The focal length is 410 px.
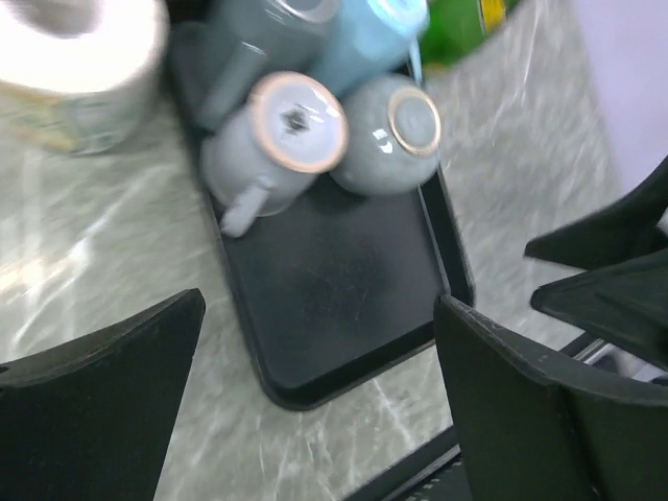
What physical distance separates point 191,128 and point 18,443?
11.68 inches

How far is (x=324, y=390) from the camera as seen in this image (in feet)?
1.111

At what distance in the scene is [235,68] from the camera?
0.879ft

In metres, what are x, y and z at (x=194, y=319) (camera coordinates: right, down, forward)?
(-0.048, 0.023, 0.141)

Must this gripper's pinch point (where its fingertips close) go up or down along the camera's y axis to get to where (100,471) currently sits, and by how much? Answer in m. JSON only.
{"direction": "down", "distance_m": 0.027}

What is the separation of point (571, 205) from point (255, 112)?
492 mm

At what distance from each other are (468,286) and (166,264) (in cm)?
28.9

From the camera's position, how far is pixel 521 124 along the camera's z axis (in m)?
0.525

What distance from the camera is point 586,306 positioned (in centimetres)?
23.2

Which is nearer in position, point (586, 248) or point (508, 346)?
point (508, 346)

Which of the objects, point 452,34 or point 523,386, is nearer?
point 523,386

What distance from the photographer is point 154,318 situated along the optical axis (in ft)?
0.362

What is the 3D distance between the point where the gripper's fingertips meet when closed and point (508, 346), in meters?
0.071

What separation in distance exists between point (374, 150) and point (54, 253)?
235mm

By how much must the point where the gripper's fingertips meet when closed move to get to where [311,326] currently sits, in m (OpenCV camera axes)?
(-0.012, 0.046, 0.206)

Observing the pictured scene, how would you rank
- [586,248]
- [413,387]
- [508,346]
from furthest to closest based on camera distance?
[413,387] > [586,248] > [508,346]

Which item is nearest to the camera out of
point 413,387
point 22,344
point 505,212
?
point 22,344

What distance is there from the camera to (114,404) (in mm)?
87

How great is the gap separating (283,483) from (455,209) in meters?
0.319

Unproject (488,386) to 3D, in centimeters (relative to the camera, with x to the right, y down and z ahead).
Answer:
(3.9, 3.3, 10.2)

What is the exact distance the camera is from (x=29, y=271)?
26.3 centimetres

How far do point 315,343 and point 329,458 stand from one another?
3.94 inches

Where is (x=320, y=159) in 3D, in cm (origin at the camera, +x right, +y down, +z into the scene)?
(-0.8, -6.1, 26.7)

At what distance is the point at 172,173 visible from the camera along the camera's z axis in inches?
12.29

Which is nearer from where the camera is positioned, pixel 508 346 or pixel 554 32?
pixel 508 346

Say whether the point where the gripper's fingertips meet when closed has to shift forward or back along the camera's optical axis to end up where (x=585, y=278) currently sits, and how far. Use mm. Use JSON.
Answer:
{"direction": "forward", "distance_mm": 81}

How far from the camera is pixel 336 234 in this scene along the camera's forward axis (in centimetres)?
37.6
